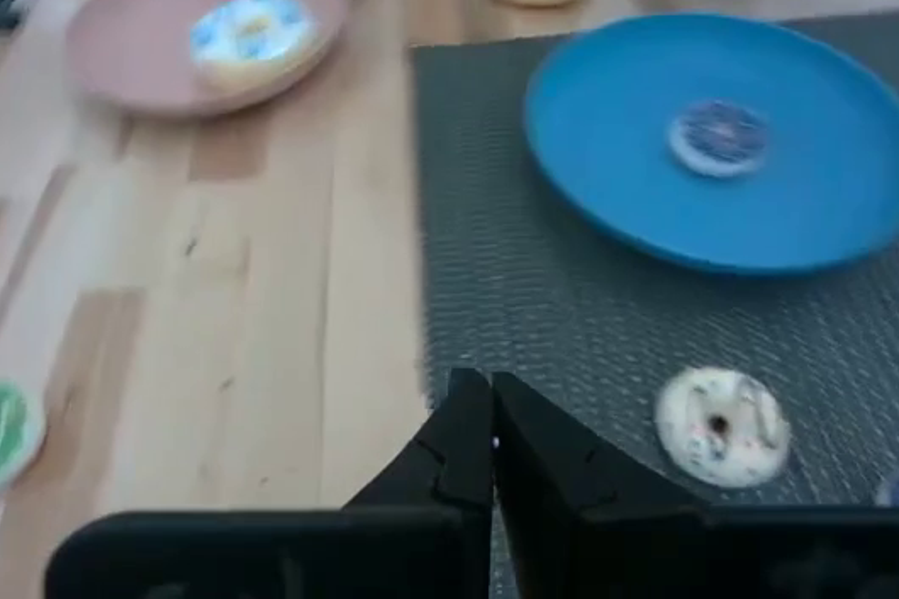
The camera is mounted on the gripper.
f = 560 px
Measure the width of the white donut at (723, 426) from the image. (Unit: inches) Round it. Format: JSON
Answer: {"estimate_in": 2}
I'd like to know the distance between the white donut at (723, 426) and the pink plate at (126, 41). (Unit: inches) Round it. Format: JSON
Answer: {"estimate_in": 17}
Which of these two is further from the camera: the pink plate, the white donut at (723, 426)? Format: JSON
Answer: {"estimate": "pink plate"}
